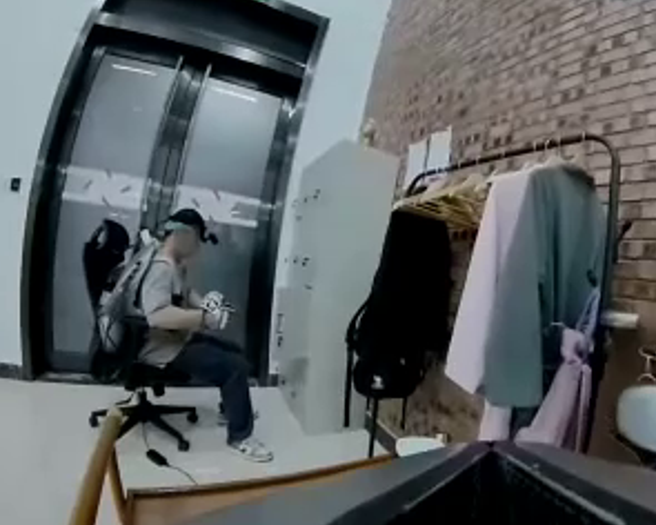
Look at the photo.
Q1. I'd like to know which is nearer the camera: point column 250, row 105 or point column 539, row 417.
1: point column 250, row 105
2: point column 539, row 417
A1. 2

Q2. Which one's nearer, point column 401, row 41 or point column 545, row 263?
1: point column 545, row 263
2: point column 401, row 41
A2. 1

Q3. Am I right that point column 267, row 470 is closer to the camera than point column 648, row 90, or not?
1: No
2: Yes
A3. 1

Q4. In the actual world, point column 401, row 41 is how far from point column 648, row 90?
1: 117.0 cm
2: 234.8 cm
3: 58.3 cm
A4. 2

Q5. Estimate the distance between the camera and point column 637, row 92.
1: 70.5 cm
2: 138.5 cm
3: 271.8 cm
A5. 1

